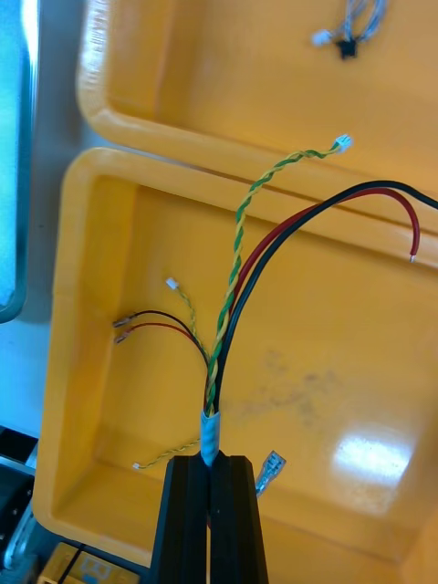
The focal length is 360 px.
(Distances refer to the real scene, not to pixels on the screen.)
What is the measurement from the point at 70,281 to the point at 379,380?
0.232m

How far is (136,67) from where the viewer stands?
0.658 ft

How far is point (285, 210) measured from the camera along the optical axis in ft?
0.599

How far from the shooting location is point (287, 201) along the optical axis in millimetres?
181

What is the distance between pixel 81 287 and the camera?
0.725ft

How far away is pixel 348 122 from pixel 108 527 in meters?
0.350

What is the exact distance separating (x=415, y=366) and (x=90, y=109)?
0.893ft

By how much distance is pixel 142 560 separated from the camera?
0.933 ft

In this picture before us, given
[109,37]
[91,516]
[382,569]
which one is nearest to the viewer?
[109,37]

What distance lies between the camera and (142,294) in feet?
0.921

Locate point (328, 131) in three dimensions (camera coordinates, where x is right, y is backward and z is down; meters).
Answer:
(0.074, -0.225, -0.101)

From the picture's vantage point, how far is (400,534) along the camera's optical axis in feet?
1.034

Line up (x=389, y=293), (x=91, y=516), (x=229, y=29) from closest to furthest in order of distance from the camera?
1. (x=229, y=29)
2. (x=389, y=293)
3. (x=91, y=516)

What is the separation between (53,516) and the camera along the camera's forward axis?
11.28 inches

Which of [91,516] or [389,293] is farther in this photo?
[91,516]

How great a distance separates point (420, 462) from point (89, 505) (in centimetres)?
27.7

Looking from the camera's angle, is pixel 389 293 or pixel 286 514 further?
pixel 286 514

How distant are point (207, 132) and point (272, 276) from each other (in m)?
0.107

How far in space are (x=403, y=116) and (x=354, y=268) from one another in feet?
0.321

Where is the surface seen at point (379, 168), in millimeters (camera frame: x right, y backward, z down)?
(107, -227, -78)

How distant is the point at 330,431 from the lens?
293 mm

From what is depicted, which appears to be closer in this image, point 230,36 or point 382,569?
point 230,36

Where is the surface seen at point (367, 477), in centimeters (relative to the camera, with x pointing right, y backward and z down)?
(13.2, -30.2, 15.7)
